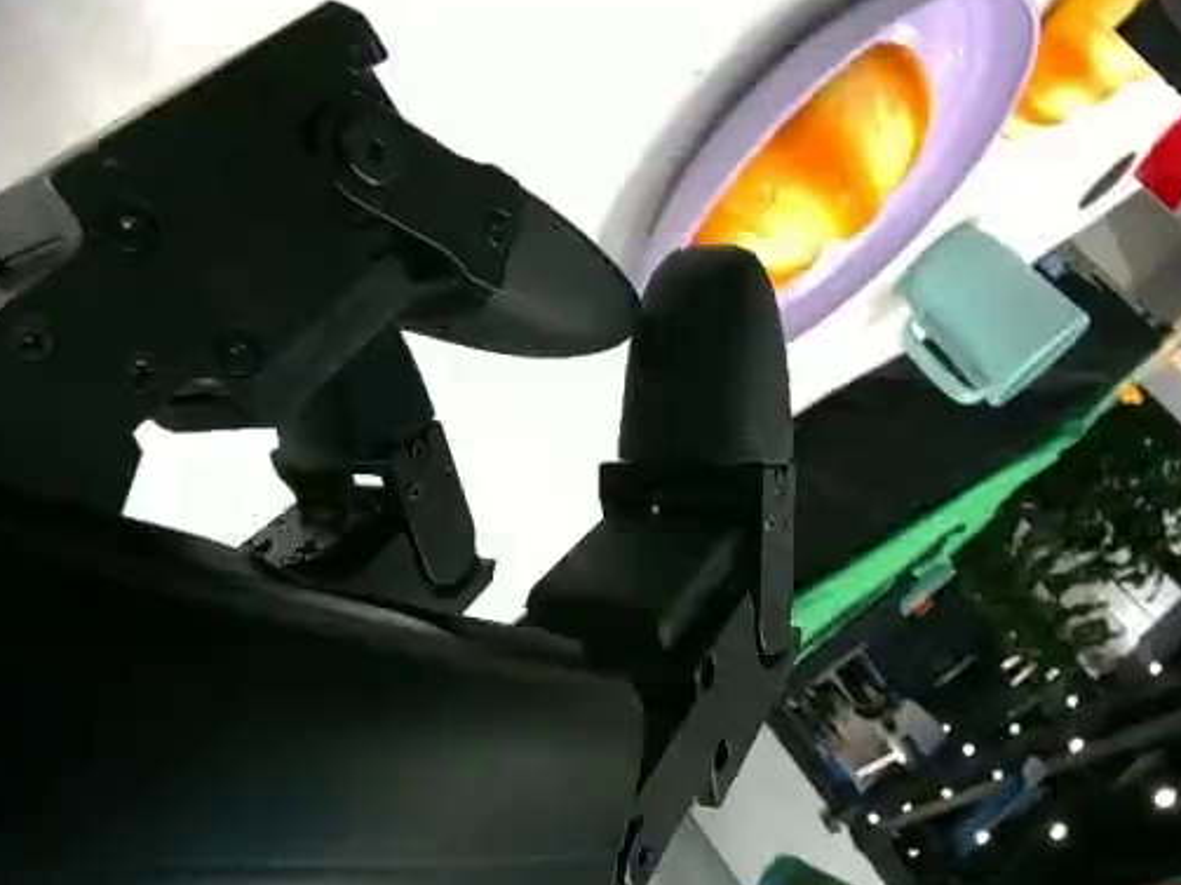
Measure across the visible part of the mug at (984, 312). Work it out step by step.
Physical span ≈ 8.7 cm
Opposite edges: (924, 372), (1029, 268)
Span in pixels = sqrt((1029 - 924)^2 + (372 - 268)^2) = 148 px
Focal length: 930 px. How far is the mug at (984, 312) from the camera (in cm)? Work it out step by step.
Depth = focal length * physical span / span in pixels = 930 * 8.7 / 148 = 54.7 cm
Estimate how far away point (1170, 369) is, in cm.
243.8
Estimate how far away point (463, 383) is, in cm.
32.9
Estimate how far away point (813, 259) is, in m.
0.32
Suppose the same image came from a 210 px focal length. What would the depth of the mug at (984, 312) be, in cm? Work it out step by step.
Depth = focal length * physical span / span in pixels = 210 * 8.7 / 148 = 12.3 cm
